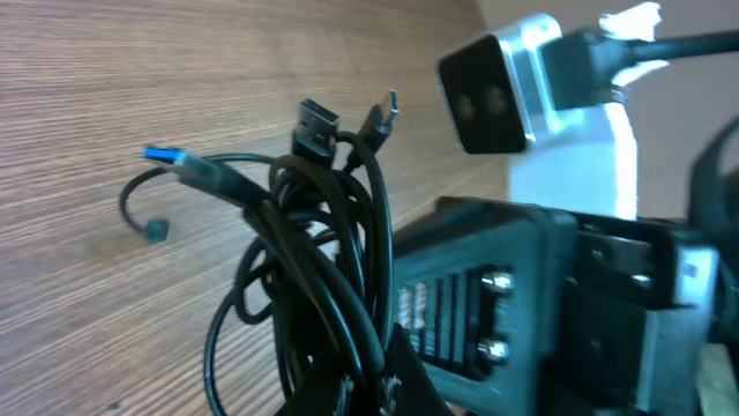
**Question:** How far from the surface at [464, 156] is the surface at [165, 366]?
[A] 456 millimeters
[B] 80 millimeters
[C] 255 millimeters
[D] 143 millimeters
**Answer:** [A]

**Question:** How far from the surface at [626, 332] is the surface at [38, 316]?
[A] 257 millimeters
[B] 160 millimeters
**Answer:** [A]

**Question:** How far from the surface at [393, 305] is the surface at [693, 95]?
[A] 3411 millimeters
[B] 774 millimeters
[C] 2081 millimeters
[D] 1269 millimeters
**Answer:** [B]

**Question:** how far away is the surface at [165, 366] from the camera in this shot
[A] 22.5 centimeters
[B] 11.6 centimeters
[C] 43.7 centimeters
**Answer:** [A]

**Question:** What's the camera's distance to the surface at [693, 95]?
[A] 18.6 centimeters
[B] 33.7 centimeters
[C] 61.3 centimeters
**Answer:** [C]

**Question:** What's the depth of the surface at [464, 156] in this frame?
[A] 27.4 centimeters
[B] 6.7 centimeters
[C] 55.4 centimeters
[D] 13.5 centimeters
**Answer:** [C]

